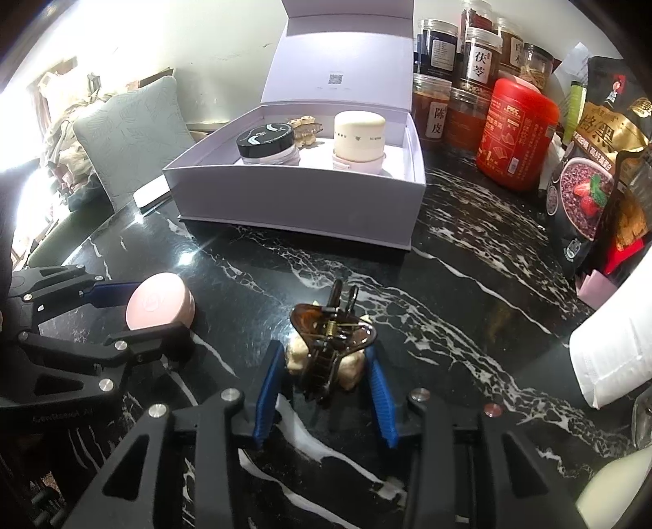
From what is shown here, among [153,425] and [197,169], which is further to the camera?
[197,169]

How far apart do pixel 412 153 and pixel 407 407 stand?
0.230 metres

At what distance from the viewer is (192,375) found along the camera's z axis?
129mm

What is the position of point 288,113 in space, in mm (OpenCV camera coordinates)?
(-53, -251, 311)

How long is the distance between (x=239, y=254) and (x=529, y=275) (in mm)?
254

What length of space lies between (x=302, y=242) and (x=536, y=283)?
213 millimetres

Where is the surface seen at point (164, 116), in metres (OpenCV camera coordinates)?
(-0.584, -0.605, 0.629)

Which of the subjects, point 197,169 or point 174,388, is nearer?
point 174,388

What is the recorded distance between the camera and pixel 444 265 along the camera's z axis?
0.178 meters

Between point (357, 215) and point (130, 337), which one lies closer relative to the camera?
point (130, 337)

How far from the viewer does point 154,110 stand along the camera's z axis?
586 mm

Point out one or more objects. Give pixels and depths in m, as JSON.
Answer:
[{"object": "hair clip", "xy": [330, 337], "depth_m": 0.106}]

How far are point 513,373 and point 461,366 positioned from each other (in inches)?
1.68

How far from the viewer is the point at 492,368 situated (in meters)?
0.126

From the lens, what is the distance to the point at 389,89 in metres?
0.266

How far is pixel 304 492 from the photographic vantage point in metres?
0.091

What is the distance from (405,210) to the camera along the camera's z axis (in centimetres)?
16.2

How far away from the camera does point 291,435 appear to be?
0.110 metres
